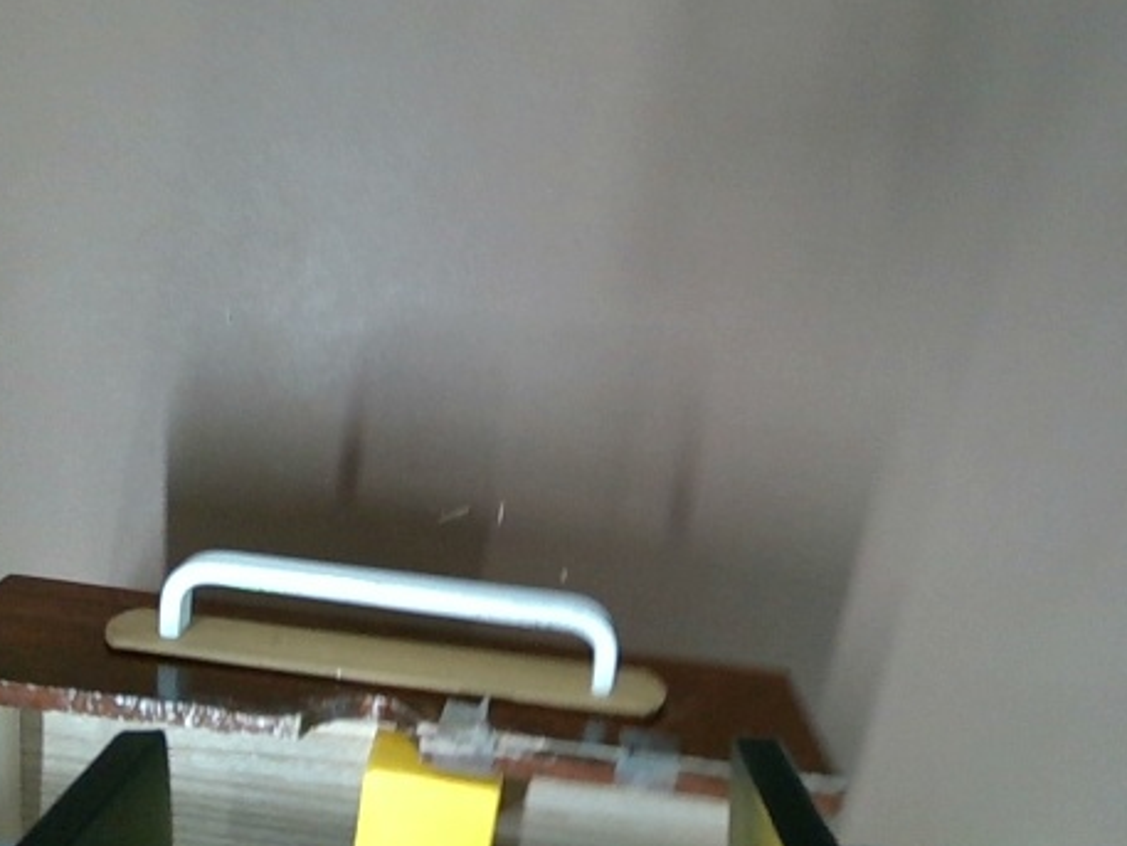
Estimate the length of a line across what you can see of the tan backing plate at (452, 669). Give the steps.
Physical span ≈ 20.7 cm
Edge pixels: (109, 626), (665, 696)
Apparent span = √((665 − 109)² + (696 − 626)²) = 560 px
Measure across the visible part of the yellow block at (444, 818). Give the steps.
Physical span ≈ 5.0 cm
Edge pixels: (361, 804), (495, 827)
Apparent span = √((495 − 361)² + (827 − 804)²) = 136 px
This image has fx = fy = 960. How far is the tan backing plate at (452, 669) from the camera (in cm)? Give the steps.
Depth = focal length × physical span / apparent span = 960 × 20.7 / 560 = 35.5 cm
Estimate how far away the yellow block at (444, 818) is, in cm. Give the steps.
Depth = focal length × physical span / apparent span = 960 × 5.0 / 136 = 35.3 cm
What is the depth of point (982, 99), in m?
0.43
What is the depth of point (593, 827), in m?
0.41
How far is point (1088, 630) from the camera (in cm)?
50.1
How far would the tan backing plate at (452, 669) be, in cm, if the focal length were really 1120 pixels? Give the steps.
Depth = focal length × physical span / apparent span = 1120 × 20.7 / 560 = 41.4 cm
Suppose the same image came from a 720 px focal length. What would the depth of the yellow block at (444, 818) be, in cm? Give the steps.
Depth = focal length × physical span / apparent span = 720 × 5.0 / 136 = 26.5 cm
